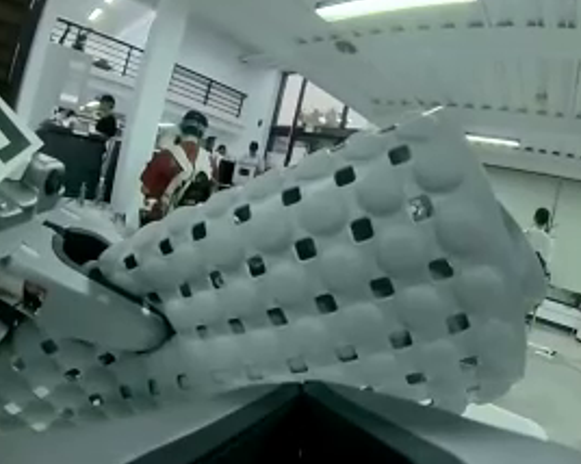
- the mat seen at x=321, y=282 camera range: 0.5 ft.
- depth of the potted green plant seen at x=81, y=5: Not in the image.
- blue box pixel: Not in view.
